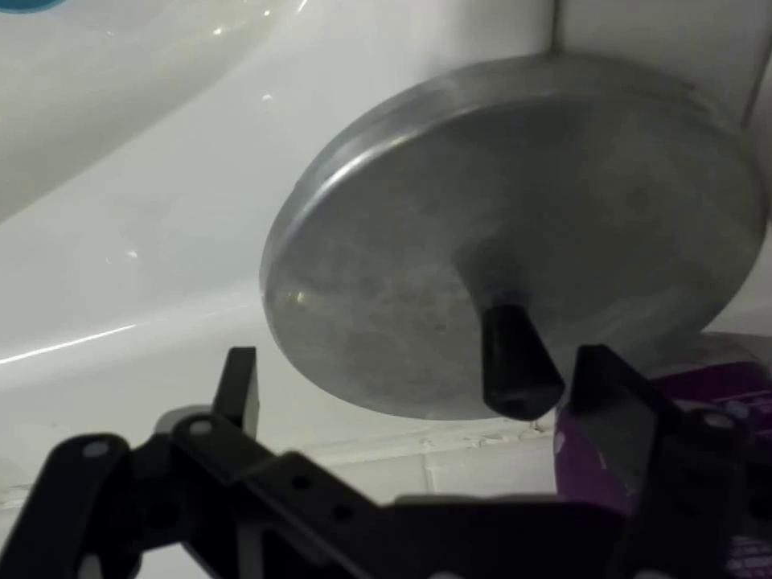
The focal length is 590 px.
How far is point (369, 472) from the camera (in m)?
0.313
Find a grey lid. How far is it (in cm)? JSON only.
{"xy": [498, 218], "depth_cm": 16.1}
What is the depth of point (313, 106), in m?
0.286
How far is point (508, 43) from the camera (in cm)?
14.7
